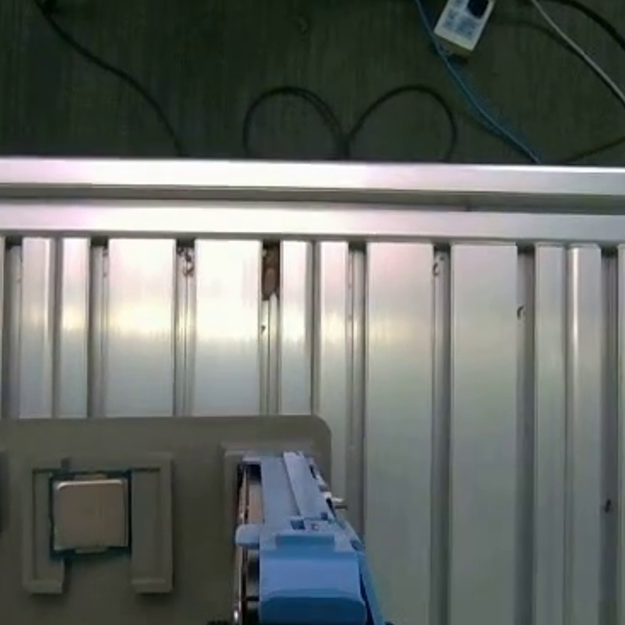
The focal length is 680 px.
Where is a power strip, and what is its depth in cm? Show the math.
Location: (458, 28)
Opposite edges: (446, 5), (485, 22)
Size in pixels = √((485 - 446)² + (22 - 5)²) = 43 px
Real size ≈ 7.4 cm
Depth = focal length · real size / size in pixels = 680 · 7.4 / 43 = 117.0 cm
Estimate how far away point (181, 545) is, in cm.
30.2
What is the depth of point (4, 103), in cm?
116.6
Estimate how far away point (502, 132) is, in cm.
117.5
